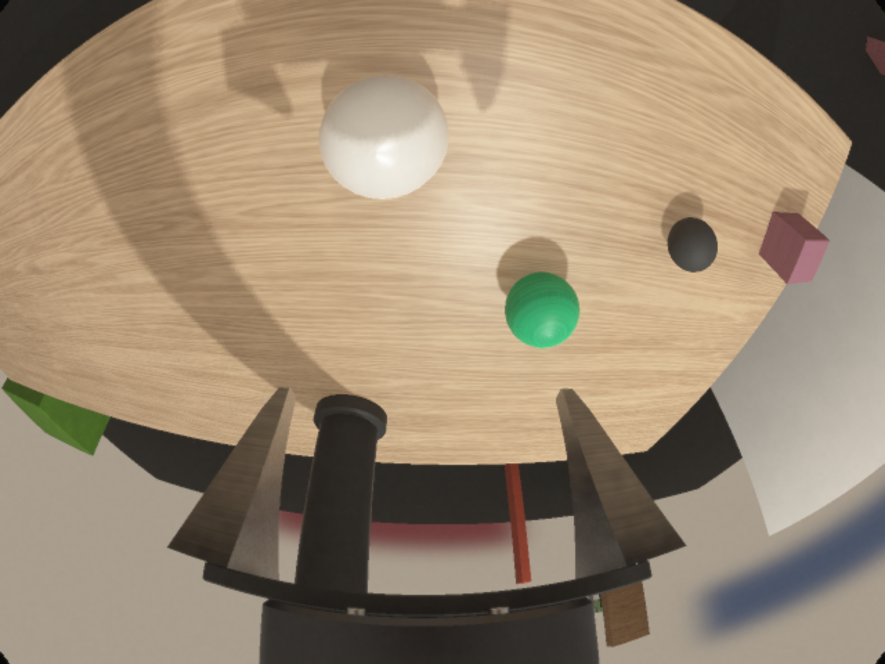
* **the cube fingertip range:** 33.5 cm
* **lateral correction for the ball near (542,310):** 7.5 cm right
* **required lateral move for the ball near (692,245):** right
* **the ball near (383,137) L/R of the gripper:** left
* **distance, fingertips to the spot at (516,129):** 16.5 cm
